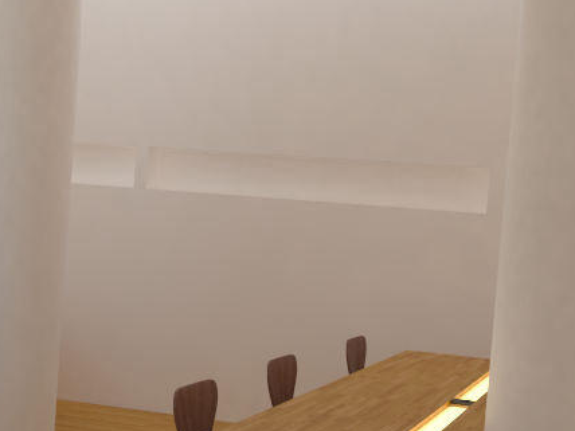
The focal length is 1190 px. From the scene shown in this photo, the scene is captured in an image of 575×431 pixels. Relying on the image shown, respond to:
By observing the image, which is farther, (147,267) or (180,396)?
(147,267)

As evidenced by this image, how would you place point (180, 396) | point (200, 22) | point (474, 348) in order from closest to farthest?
point (180, 396), point (474, 348), point (200, 22)

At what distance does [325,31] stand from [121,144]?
4.81ft

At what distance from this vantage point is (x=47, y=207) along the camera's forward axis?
18.4ft

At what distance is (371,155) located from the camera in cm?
699

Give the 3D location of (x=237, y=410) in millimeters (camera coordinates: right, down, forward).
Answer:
(-307, 1187, 7208)

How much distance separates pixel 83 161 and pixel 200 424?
13.0 feet

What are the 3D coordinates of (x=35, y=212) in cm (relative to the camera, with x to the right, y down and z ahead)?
(-118, -1, 558)

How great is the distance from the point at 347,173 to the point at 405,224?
56 cm

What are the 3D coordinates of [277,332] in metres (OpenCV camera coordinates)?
(-0.06, 0.70, 7.14)

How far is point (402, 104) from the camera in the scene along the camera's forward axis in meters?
6.94

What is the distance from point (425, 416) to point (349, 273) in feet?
9.17

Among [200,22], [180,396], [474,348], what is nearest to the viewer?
[180,396]

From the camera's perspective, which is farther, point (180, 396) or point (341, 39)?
point (341, 39)

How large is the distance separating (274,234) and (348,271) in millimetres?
509

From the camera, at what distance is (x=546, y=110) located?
3538mm

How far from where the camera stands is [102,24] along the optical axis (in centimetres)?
753

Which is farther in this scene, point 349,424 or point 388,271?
point 388,271

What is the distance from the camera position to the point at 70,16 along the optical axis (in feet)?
18.6

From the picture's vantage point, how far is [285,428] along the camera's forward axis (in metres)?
3.80

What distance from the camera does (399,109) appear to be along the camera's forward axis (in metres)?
6.95

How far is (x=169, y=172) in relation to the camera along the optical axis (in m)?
7.61

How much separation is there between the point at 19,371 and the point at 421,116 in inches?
109
